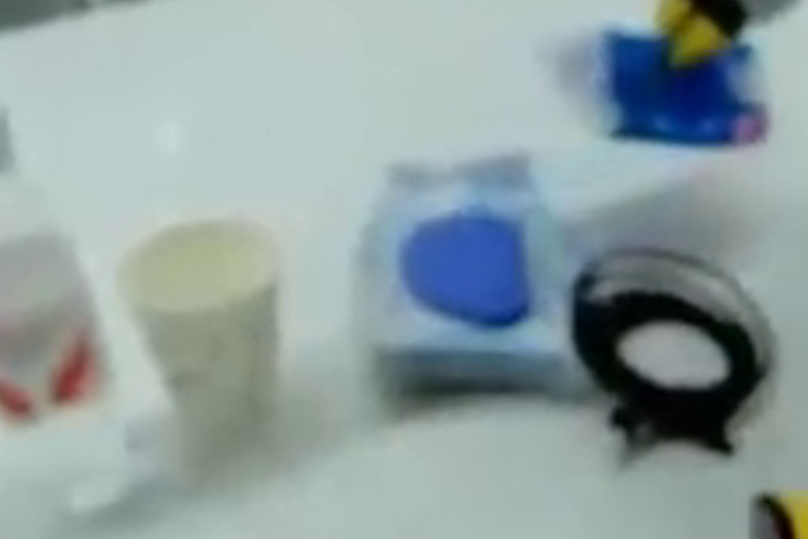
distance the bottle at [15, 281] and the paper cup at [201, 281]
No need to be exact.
87 mm
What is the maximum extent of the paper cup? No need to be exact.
97 mm
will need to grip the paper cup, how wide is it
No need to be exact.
55 mm
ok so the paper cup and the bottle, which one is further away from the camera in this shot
the paper cup
